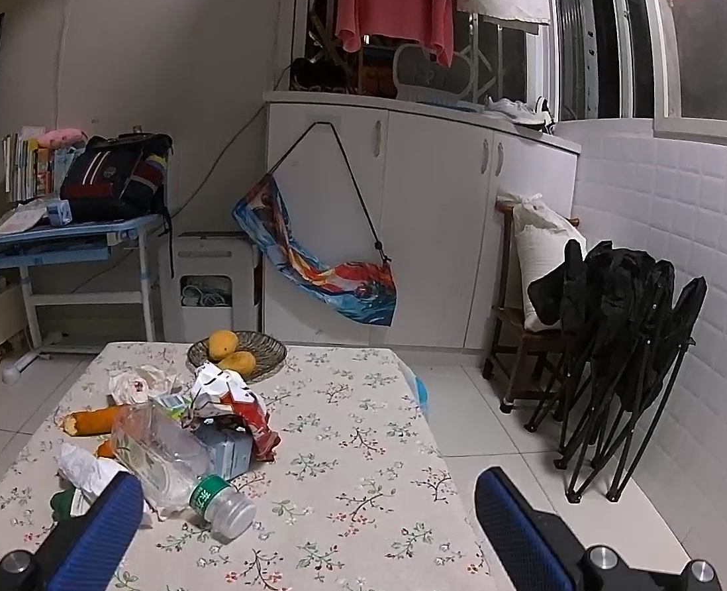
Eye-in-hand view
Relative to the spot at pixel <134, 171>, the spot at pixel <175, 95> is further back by 11.4 in.
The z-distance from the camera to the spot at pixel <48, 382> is 45.5 in.
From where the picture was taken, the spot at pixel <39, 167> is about 47.3 in away.
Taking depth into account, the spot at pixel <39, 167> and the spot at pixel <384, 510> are 68.6 in apart.
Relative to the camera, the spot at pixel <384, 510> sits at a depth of 13.4 in.
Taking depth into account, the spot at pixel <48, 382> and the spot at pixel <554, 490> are 69.3 in apart.
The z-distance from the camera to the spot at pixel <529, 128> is 55.5 in.
